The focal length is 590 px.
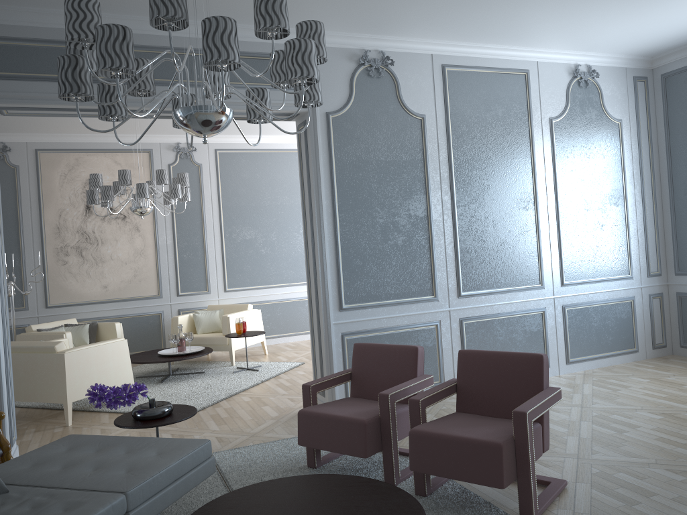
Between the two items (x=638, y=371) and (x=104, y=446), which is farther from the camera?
(x=638, y=371)

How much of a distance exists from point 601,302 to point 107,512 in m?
4.44

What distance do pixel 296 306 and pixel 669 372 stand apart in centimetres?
453

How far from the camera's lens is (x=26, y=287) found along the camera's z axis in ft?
22.2

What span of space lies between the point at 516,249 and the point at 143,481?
3.55 m

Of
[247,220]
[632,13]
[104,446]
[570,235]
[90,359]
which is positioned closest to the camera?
[104,446]

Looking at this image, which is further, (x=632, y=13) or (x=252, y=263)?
(x=252, y=263)

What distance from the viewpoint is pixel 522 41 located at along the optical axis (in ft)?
15.6

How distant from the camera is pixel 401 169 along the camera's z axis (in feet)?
14.8

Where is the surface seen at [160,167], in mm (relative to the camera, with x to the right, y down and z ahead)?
(-2270, -988, 7361)

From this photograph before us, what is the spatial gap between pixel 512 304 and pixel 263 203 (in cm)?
398

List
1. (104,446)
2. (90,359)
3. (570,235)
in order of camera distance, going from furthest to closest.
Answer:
1. (570,235)
2. (90,359)
3. (104,446)

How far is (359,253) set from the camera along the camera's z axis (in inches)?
172

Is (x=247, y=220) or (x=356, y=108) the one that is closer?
(x=356, y=108)

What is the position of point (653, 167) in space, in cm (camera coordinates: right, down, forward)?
(286, -74, 548)

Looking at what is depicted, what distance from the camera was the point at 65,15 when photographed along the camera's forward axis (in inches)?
76.2

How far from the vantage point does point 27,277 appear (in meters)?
6.78

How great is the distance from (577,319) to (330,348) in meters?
2.28

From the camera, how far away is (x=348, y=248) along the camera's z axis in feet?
14.2

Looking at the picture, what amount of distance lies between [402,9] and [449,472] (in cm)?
290

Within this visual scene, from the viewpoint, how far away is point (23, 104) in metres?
3.59

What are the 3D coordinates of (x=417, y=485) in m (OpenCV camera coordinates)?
(0.35, 1.12, 2.78)

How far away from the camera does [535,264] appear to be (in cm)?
496
